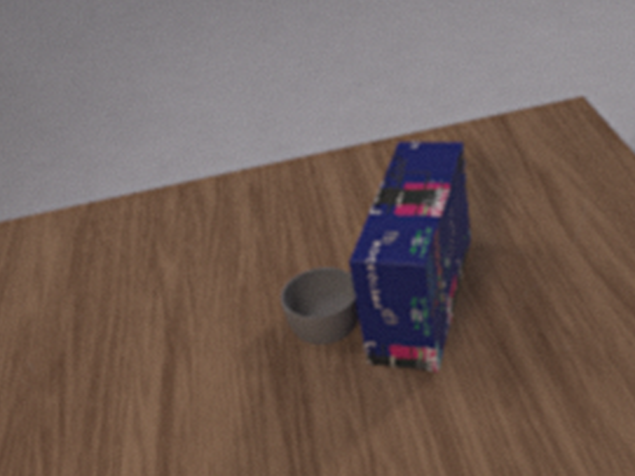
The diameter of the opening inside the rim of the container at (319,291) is 3.9 centimetres.
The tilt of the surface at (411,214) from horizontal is 0 deg.
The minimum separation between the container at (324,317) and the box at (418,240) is 1.0 centimetres.
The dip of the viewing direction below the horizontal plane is 35 deg.
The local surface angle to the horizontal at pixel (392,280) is 90 deg.
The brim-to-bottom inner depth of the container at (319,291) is 1.6 centimetres.
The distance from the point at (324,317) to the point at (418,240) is 7.0 centimetres.
